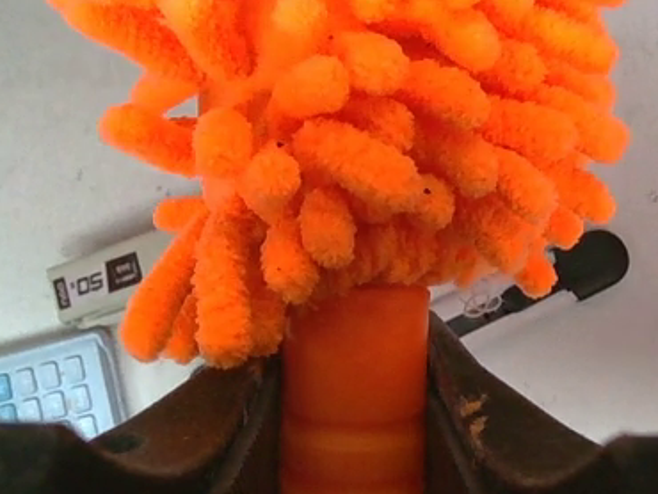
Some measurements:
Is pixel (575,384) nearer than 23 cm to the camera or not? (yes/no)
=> No.
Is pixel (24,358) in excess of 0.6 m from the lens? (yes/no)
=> No.
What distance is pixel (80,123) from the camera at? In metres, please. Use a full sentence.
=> The z-distance from the camera to pixel (80,123) is 0.336 m.
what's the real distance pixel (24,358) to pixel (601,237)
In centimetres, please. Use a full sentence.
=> As the crow flies, pixel (24,358) to pixel (601,237) is 26.1 cm.
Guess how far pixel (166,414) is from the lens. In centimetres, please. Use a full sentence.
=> Seen from the camera, pixel (166,414) lies at a depth of 9.0 cm.
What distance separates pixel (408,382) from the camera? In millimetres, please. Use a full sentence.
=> Pixel (408,382) is at a depth of 107 mm.
